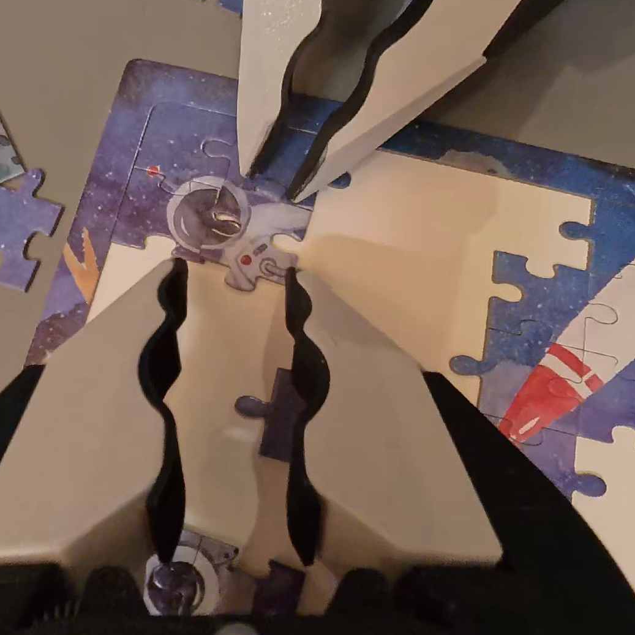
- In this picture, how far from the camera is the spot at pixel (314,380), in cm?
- It's about 10.4 centimetres away.
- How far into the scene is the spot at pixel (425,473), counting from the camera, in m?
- About 0.077 metres from the camera.
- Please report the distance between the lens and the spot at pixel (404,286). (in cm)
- It's roughly 17.0 centimetres from the lens.
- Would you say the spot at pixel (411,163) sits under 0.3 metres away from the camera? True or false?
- true
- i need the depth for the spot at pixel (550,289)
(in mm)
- Close to 178 millimetres.
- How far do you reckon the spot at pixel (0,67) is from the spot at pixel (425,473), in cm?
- Roughly 19.2 centimetres.
